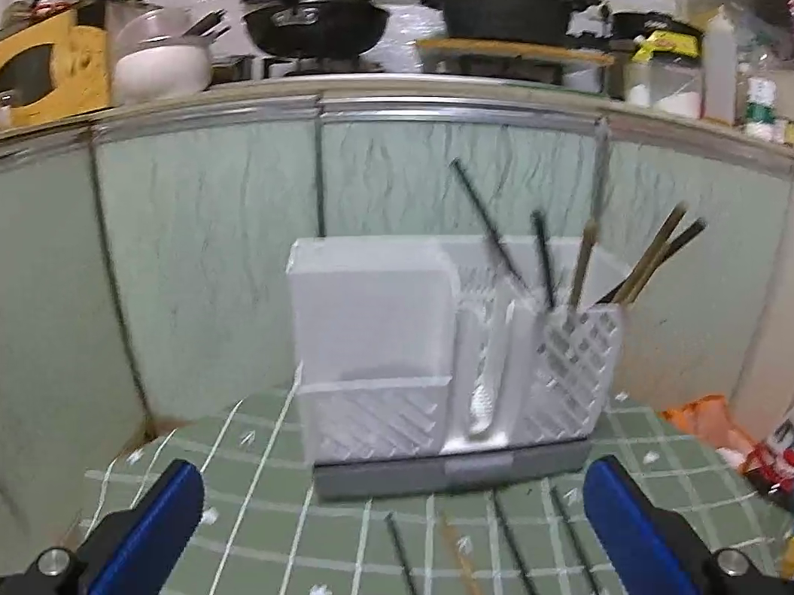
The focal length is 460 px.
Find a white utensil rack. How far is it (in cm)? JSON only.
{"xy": [437, 375], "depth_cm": 31.2}
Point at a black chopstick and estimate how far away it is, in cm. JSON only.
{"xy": [400, 552], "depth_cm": 30.6}
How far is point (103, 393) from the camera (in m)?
0.810
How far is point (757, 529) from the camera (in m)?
0.282
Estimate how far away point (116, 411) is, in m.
0.856
